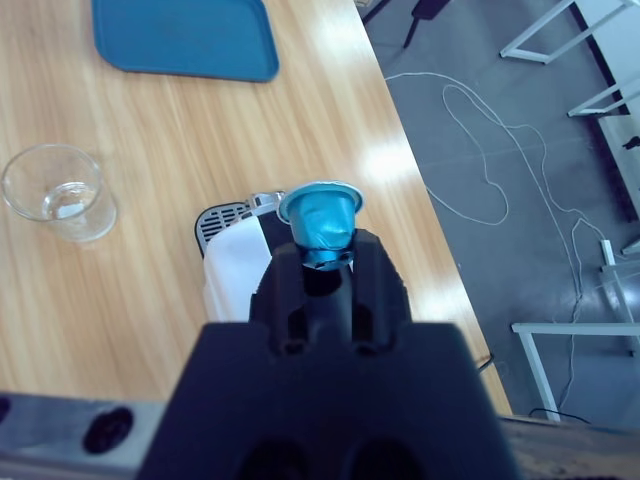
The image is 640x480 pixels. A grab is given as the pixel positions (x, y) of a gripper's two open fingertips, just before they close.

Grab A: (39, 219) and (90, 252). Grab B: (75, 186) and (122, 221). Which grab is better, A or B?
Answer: B

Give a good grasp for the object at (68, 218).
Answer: [[75, 205], [99, 226]]

